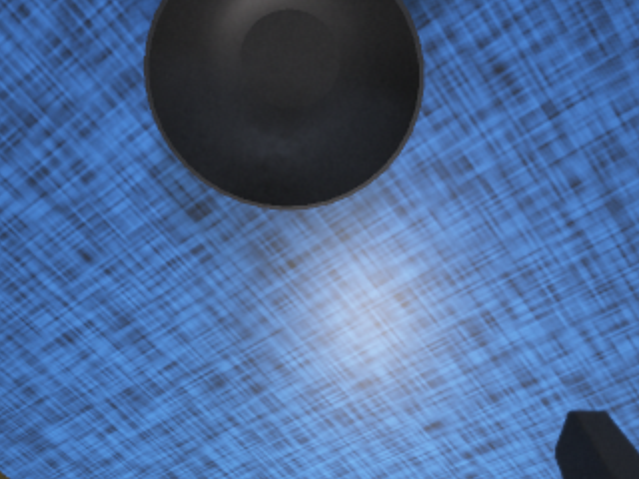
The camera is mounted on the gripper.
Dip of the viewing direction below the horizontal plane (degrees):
60
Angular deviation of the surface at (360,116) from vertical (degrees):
48
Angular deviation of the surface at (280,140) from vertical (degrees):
53
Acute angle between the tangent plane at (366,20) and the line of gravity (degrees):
49
